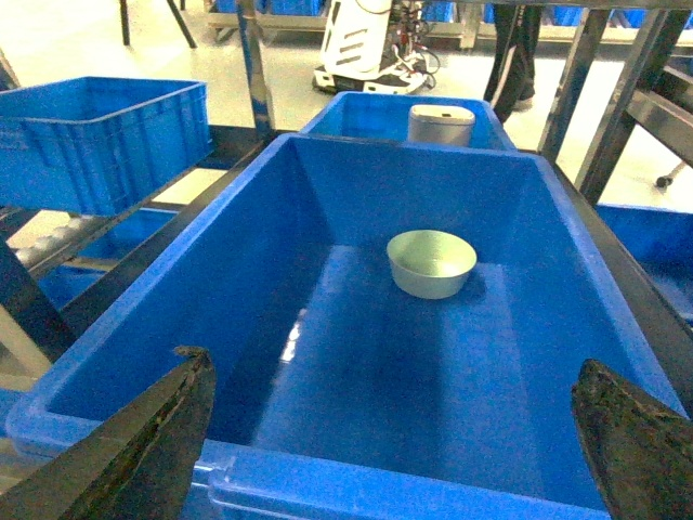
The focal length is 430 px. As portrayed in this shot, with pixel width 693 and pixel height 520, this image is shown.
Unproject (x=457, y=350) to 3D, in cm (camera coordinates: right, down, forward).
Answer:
(11.9, 9.6, 50.5)

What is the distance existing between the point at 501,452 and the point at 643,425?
361 mm

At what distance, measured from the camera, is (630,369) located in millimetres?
264

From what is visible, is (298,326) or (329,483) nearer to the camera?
(329,483)

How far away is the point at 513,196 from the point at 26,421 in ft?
1.834

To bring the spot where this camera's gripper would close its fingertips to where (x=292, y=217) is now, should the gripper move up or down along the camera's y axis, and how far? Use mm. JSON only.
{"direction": "up", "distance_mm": 96}

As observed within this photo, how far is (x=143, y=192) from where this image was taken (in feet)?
2.695

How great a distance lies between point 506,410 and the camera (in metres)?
0.438

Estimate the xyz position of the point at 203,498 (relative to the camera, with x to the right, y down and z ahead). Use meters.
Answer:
(-0.071, 0.108, 0.202)

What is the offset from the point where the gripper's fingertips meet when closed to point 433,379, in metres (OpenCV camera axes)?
(0.076, 0.098, 0.368)

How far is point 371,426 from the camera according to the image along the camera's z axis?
1.384ft

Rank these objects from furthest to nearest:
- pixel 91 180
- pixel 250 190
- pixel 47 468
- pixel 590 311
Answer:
pixel 91 180
pixel 250 190
pixel 590 311
pixel 47 468

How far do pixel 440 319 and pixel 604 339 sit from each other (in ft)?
0.846

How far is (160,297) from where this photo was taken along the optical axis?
314 mm

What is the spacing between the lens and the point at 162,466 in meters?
0.077

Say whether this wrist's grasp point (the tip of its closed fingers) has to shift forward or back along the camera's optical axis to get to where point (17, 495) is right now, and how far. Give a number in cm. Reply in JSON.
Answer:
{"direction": "back", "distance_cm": 4.1}

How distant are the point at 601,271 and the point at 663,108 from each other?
57.5 centimetres

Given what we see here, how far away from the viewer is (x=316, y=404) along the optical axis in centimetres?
44.0

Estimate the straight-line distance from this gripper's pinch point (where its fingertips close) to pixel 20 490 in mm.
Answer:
70

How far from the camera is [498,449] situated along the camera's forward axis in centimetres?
40.1

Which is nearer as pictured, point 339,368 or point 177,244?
point 177,244

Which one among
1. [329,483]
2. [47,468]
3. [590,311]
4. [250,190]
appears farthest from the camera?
[250,190]

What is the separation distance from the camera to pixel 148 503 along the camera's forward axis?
0.074 m

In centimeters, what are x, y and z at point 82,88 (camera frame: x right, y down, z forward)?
(-64.8, -42.8, 102.7)

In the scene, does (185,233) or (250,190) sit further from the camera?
(250,190)

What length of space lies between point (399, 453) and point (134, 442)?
1.203 feet

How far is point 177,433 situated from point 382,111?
98.0cm
